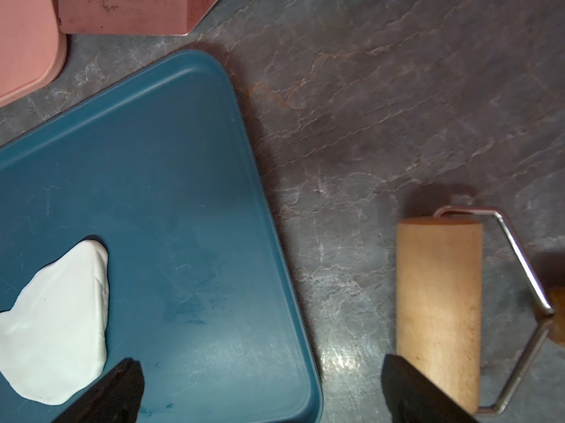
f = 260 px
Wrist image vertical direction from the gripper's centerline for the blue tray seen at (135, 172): Up.
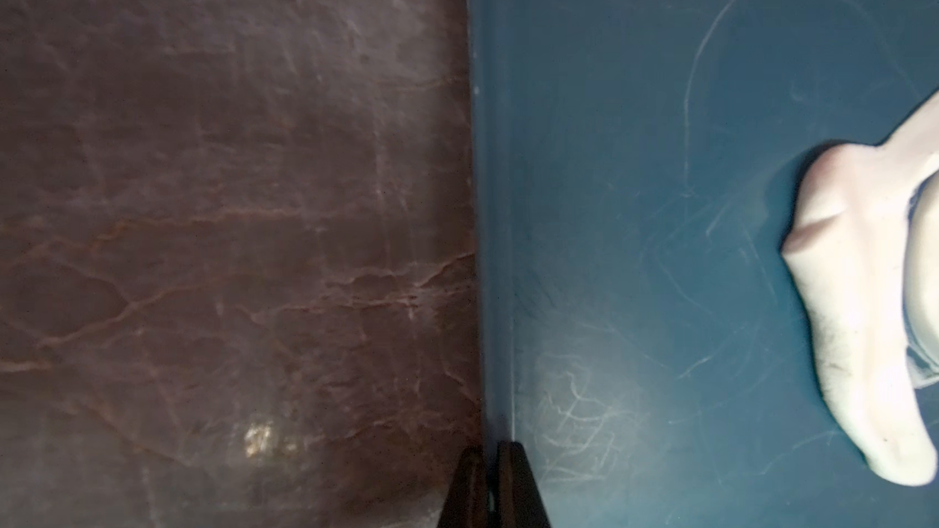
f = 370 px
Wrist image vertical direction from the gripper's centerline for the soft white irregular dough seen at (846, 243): Up.
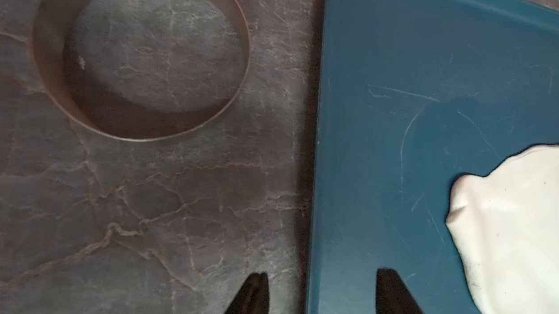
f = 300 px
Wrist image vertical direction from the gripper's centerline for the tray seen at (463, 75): Up.
